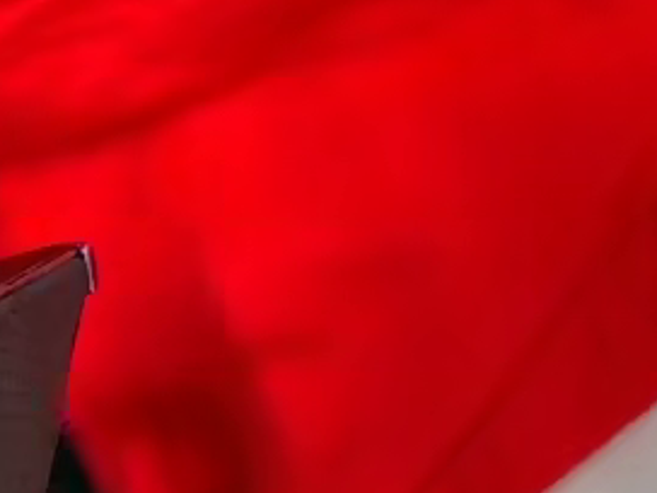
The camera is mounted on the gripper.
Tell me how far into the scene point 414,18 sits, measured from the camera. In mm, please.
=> approximately 117 mm
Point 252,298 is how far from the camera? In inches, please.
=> approximately 4.9 in
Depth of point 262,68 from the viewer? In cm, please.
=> approximately 12.5 cm
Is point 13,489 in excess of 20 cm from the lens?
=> nope
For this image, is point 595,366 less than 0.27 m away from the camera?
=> yep
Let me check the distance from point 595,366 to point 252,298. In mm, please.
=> approximately 44 mm
